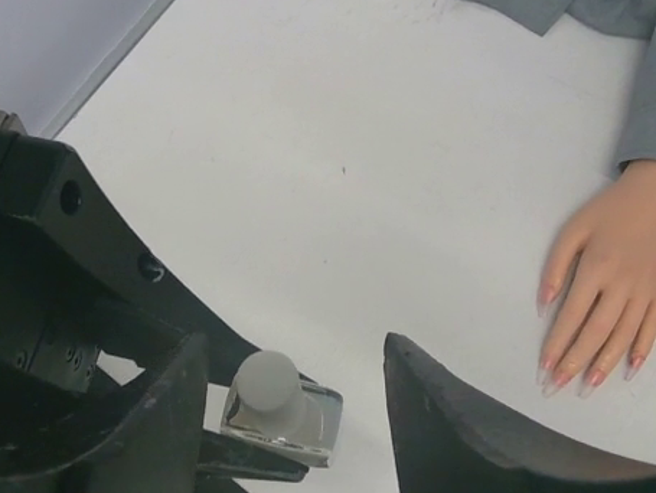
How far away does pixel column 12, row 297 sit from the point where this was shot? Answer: Depth: 12.7 cm.
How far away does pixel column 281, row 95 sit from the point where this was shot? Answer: Depth: 56.5 cm.
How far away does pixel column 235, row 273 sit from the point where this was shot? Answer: Depth: 49.8 cm.
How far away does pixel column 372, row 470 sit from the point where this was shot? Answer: Depth: 41.8 cm.
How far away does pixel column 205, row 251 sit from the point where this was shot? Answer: Depth: 51.1 cm.
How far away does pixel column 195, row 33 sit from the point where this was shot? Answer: Depth: 61.6 cm.
